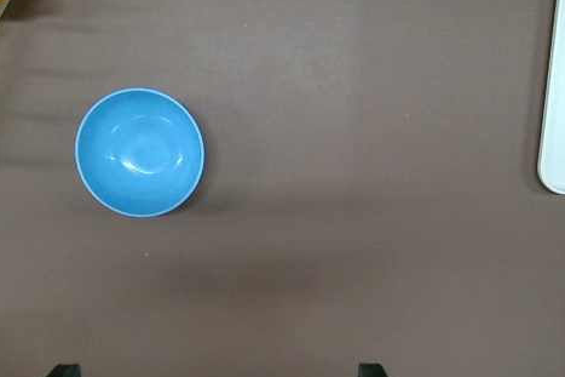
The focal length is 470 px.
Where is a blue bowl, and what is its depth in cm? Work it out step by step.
Location: (139, 153)
Endpoints: (139, 89), (139, 217)
Span in pixels = 217 - 89 = 128 px
Real span ≈ 13.5 cm
Depth = focal length × real span / span in pixels = 470 × 13.5 / 128 = 49.6 cm
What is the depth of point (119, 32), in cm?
51.9
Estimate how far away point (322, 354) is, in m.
0.584
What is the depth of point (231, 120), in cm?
53.6
